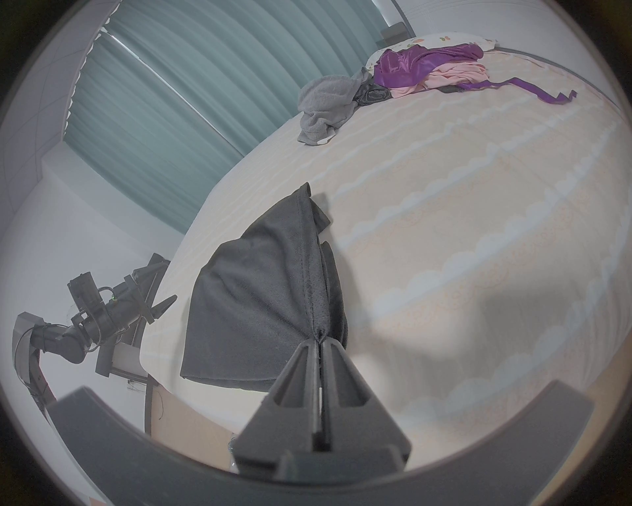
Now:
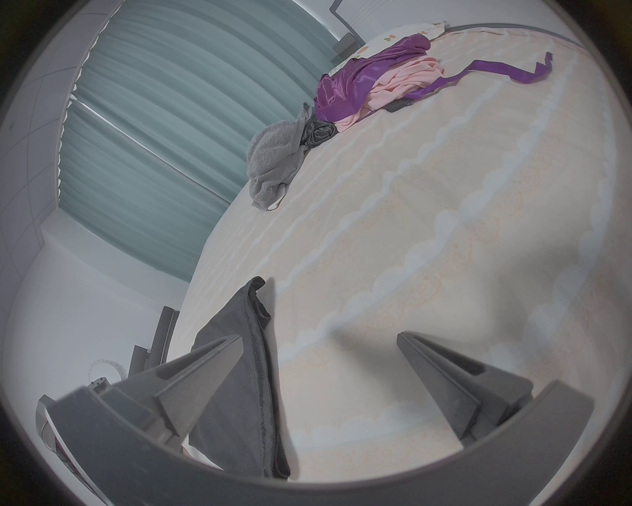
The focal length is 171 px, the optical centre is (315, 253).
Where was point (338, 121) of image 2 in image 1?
[395, 88]
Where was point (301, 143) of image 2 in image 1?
[354, 99]
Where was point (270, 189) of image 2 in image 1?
[324, 125]
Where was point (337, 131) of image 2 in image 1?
[391, 97]
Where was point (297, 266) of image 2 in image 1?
[367, 171]
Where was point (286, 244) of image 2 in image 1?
[348, 161]
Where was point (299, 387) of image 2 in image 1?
[386, 248]
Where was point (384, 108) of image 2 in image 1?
[438, 88]
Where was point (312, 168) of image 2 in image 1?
[367, 118]
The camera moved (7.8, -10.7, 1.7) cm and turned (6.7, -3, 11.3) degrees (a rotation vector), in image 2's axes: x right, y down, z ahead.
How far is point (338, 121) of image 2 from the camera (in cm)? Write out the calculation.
Match in image 1: (395, 88)
Lens distortion: too large to triangulate
Estimated depth ≈ 29.2 cm
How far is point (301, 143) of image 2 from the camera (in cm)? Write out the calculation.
Match in image 1: (354, 99)
Lens distortion: too large to triangulate
Estimated depth ≈ 37.9 cm
